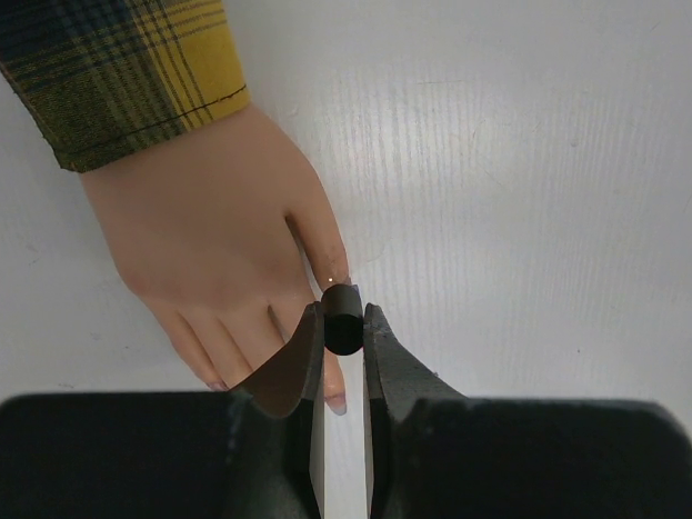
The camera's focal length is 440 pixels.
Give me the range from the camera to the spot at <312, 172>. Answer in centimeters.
Roughly 17.5 cm.
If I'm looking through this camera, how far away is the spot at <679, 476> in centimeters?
Roughly 3.0 cm.
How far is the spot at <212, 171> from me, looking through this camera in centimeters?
It's roughly 15.1 cm from the lens.
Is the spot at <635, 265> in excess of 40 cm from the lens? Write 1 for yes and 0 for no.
0
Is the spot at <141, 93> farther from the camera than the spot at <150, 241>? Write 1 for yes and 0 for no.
0
